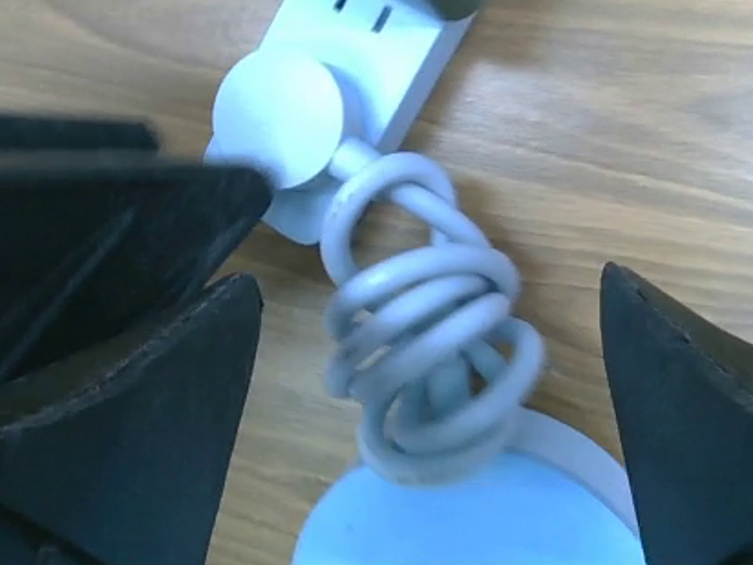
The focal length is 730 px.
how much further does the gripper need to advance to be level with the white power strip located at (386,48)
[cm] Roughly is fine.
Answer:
The along-axis distance from the fingertips to the white power strip located at (386,48) works out to 8 cm.
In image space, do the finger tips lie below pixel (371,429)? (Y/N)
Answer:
N.
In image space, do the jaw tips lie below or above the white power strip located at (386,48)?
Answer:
The jaw tips appear below the white power strip located at (386,48) in the image.
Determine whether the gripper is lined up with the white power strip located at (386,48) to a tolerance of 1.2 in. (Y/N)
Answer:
Y
